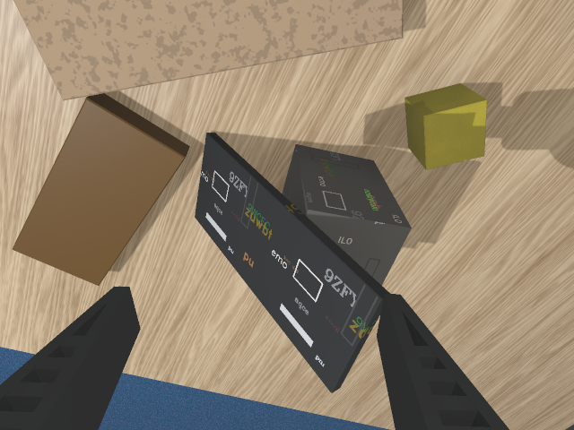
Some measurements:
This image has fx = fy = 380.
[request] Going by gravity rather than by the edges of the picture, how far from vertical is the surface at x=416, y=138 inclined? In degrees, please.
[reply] 0
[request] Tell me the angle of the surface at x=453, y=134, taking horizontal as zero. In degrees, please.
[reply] 0
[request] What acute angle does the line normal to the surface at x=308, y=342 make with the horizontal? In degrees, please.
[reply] 33
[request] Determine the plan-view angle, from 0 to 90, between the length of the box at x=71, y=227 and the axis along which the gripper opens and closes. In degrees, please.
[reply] 53
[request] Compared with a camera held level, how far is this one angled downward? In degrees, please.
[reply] 56
